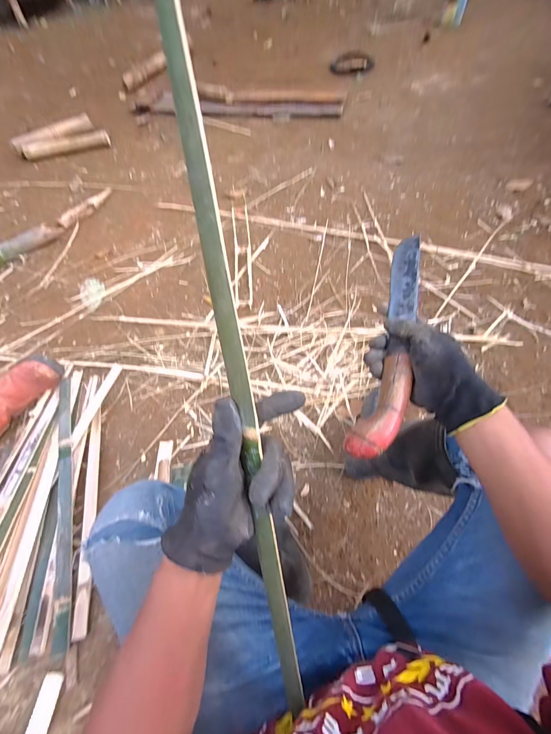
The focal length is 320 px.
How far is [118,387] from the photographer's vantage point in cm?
98.4

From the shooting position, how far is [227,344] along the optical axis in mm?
265

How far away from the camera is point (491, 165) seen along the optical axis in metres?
1.588

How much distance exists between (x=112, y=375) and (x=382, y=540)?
87.1cm

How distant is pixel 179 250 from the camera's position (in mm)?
1351

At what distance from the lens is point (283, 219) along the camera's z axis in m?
1.433

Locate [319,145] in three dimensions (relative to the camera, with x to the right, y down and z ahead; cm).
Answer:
(24.9, -124.7, 178.6)

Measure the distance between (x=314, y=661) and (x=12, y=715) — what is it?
657 mm

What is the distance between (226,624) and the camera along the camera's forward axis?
1.163 ft

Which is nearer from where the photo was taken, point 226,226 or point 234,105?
point 226,226

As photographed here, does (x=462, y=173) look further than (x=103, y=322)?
Yes

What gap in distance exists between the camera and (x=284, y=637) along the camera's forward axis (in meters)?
0.301

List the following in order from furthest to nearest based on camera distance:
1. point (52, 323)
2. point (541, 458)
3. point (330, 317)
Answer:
point (52, 323)
point (330, 317)
point (541, 458)

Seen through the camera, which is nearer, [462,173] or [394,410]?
[394,410]

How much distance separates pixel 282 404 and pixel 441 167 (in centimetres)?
188.0

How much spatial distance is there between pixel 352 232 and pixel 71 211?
132.9 centimetres

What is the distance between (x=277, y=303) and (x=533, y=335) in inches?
31.89

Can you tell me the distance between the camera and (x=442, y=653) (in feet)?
1.174

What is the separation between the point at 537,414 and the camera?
2.698ft

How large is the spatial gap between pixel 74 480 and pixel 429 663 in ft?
2.774

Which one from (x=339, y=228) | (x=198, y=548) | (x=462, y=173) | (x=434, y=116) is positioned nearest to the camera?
(x=198, y=548)

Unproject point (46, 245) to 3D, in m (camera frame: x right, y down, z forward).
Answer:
(-1.034, -0.551, 1.434)

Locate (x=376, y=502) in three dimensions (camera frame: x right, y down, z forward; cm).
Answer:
(23.6, 31.8, 74.3)
